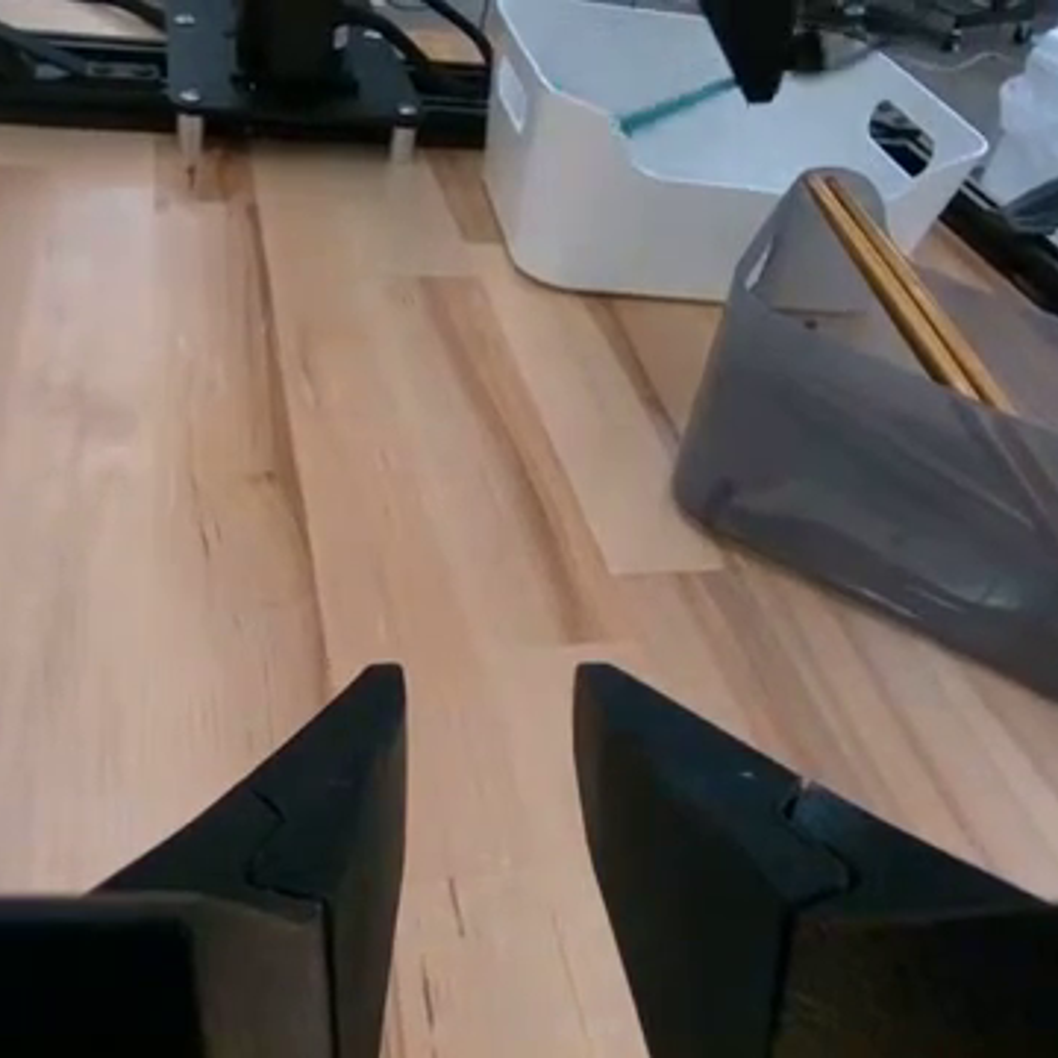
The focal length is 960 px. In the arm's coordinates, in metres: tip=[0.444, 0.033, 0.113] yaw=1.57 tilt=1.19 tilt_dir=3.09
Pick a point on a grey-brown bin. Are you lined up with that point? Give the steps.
Grey-brown bin: pixel (1009, 559)
Going straight down, the gripper lands: below the picture
Gap right in the picture: about 0.168 m
Gap up in the picture: about 0.125 m
Picture right, in the arm's axes = (cos(yaw), sin(yaw)) = (cos(1.57), sin(1.57)) = (0.001, 1.000)
Picture up, in the arm's axes = (-sin(yaw), cos(yaw)) = (-1.000, 0.001)
Move = gap right * picture right + gap up * picture up = 0.168 * (0.001, 1.000) + 0.125 * (-1.000, 0.001) = (-0.125, 0.168) m
Target = tip + move = (0.444, 0.033) + (-0.125, 0.168) = (0.319, 0.201) m
Distance to move = sqrt((-0.125)^2 + 0.168^2) = 0.209 m
Lined up (within 0.02 m)? 0.209 >= 0.02, so no
